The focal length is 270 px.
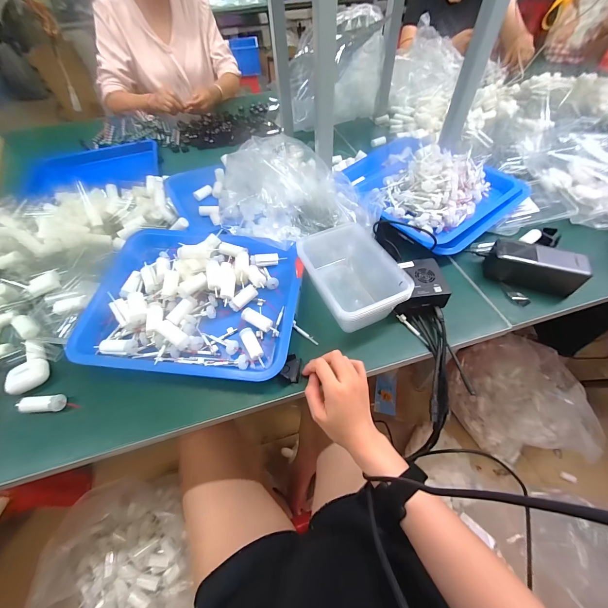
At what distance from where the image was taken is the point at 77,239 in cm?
50.6

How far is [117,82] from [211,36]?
39.4 cm

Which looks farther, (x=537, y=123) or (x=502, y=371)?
(x=502, y=371)

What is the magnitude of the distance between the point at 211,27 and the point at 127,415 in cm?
132.6

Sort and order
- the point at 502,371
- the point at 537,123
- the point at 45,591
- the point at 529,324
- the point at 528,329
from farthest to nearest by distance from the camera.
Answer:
the point at 528,329
the point at 502,371
the point at 537,123
the point at 45,591
the point at 529,324

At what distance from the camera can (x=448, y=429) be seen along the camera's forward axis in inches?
38.57

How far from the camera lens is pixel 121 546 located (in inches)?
22.81

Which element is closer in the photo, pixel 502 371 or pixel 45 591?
pixel 45 591

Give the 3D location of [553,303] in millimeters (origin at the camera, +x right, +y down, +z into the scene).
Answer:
(402, 0, 440)

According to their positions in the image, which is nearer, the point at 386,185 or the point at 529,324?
the point at 529,324

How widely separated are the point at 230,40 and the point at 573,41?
4.211ft

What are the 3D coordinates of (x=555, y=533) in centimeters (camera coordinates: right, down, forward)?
(64.6, 58.8, 70.1)

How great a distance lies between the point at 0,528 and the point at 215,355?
3.217 feet

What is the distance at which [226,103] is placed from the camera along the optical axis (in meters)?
0.967

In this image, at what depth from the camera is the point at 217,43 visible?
3.373 feet

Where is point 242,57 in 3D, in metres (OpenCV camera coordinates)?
(-0.238, -0.956, 1.059)

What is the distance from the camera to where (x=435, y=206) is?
0.491 meters

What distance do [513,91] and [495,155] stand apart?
1.477ft

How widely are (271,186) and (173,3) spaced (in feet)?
3.164

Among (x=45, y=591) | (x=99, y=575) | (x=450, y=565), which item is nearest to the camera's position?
(x=450, y=565)

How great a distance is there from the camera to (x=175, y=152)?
0.813 m

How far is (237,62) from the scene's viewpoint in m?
1.068

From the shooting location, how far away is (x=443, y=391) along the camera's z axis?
1.272 ft
